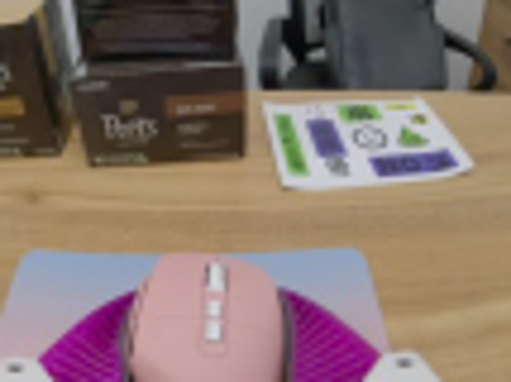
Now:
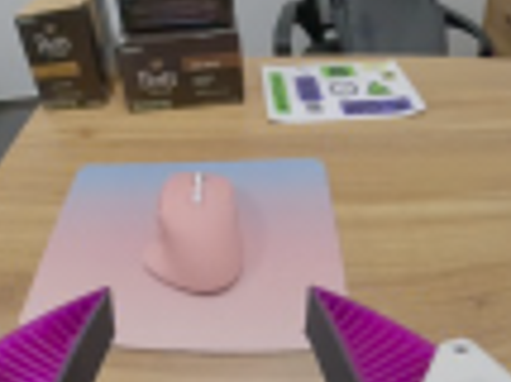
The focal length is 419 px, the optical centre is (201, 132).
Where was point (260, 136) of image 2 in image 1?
[273, 210]
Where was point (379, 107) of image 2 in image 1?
[417, 164]
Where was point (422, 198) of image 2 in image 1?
[487, 296]
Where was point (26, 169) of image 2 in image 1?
out of view
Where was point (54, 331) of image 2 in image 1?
on the gripper
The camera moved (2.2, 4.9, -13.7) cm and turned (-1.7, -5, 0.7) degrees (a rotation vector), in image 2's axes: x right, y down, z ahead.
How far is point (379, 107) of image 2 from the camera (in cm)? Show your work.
In image 1: (417, 164)
Lens distortion: too large to triangulate
Depth ≈ 48.2 cm
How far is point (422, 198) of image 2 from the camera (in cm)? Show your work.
In image 1: (487, 296)
Lens distortion: too large to triangulate
Depth ≈ 35.8 cm
